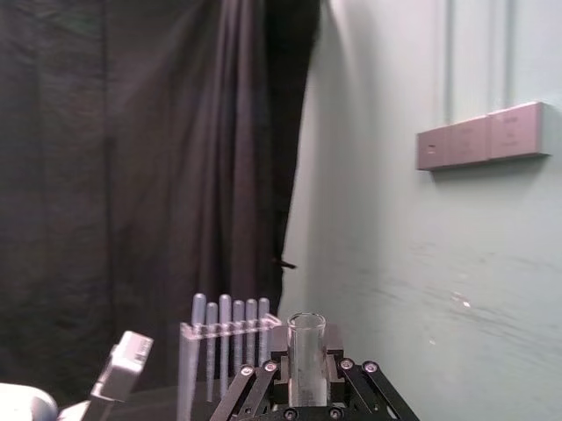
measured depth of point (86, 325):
1100 mm
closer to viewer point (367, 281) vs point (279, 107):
point (367, 281)
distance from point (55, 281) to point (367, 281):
972 mm
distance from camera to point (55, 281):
1084 mm
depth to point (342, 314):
1137 mm
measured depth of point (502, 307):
655 mm
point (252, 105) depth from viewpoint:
942 mm
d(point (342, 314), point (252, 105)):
713 mm
